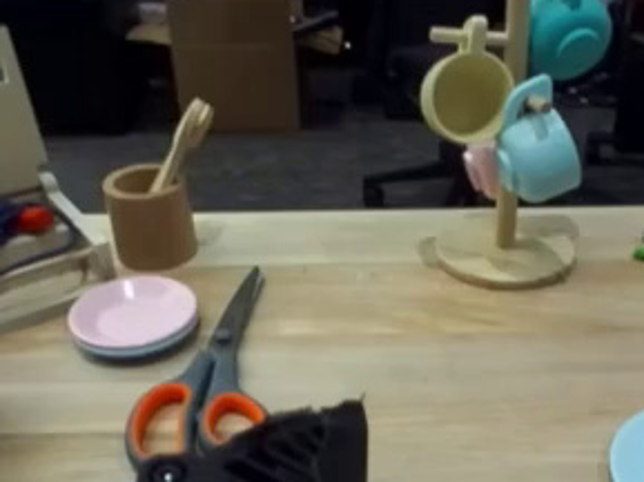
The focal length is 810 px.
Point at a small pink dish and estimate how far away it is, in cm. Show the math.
Location: (134, 311)
Endpoints: (67, 316), (194, 307)
Apparent span = sqrt((194 - 67)**2 + (316 - 307)**2) = 127 px
Physical span ~ 7.8 cm
Distance from the camera = focal length * physical span / apparent span = 810 * 7.8 / 127 = 49.7 cm
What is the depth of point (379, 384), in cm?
47.9
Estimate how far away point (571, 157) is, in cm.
50.0
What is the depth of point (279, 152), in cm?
304.7
